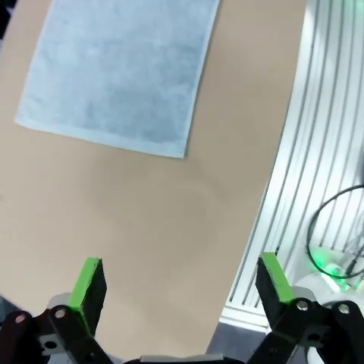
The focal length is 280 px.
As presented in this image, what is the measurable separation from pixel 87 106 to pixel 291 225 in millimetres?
450

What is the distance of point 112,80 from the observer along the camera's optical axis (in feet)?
1.397

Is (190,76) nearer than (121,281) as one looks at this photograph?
Yes

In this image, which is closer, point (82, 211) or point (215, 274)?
point (215, 274)

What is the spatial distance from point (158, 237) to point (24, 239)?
0.975ft

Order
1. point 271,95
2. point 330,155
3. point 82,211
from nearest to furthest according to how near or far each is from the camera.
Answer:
point 271,95 → point 82,211 → point 330,155

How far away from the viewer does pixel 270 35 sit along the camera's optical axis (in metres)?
0.370

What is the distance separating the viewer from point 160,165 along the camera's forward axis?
42.7 centimetres

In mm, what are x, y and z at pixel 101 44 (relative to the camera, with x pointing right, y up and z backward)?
(-139, 239, -422)

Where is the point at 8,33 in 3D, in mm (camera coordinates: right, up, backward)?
(-386, 334, -463)

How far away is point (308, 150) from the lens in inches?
19.93

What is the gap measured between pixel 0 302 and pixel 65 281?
1.129m

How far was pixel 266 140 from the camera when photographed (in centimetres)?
39.1

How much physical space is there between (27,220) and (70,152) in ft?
0.583

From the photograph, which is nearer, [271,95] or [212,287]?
[271,95]

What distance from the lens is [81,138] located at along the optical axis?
0.448m

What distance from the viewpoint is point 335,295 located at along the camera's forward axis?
426 millimetres

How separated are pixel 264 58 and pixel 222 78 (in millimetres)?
72

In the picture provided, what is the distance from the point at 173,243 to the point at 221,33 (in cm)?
34.2

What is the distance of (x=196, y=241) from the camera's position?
42.8 centimetres

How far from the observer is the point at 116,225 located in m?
0.453

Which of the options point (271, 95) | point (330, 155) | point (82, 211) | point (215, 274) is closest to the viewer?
point (271, 95)

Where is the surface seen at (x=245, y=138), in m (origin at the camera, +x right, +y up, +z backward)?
(0.093, 0.063, -0.397)
